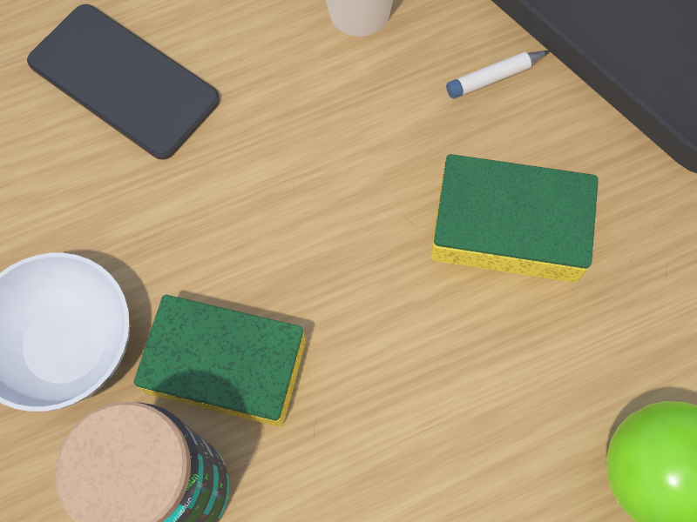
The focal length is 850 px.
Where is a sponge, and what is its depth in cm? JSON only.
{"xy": [516, 218], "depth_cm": 58.7}
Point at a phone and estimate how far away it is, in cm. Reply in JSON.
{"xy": [124, 81], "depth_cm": 66.4}
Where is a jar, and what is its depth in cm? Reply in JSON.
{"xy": [139, 468], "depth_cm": 43.7}
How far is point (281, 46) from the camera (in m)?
0.682
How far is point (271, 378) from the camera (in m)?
0.556
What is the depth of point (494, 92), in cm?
66.4
